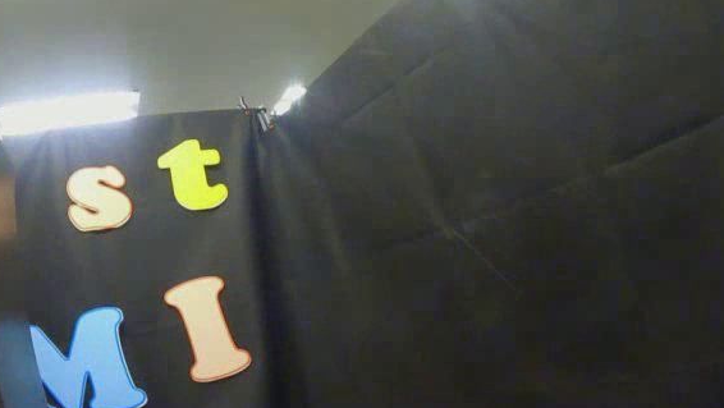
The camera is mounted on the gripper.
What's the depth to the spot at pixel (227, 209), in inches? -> 46.6in
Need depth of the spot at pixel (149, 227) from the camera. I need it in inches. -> 39.9in
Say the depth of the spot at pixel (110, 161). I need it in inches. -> 42.1in
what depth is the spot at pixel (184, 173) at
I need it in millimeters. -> 1190mm
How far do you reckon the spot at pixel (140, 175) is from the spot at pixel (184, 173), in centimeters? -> 14.5cm
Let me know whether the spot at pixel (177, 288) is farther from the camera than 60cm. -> yes
